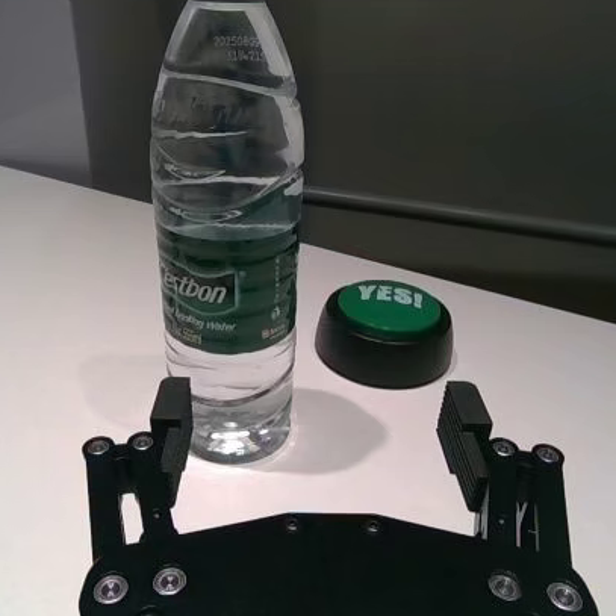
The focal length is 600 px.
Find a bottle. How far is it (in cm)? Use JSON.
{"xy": [229, 130], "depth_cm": 21.3}
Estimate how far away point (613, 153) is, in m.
0.807
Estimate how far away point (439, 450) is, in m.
0.309
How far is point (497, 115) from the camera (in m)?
0.836
